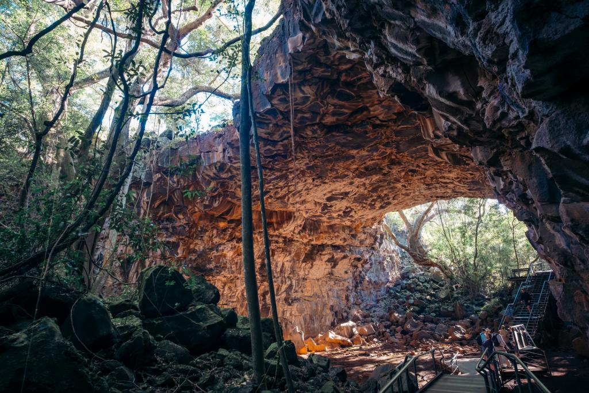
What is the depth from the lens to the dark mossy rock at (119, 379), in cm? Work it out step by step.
Edges: (107, 379), (135, 379)
Actual size across the view ≈ 29.0 cm
Apparent size = 135 - 107 = 28 px
Focal length ≈ 320 px
Distance from the camera = focal length * actual size / apparent size = 320 * 29.0 / 28 = 331.4 cm
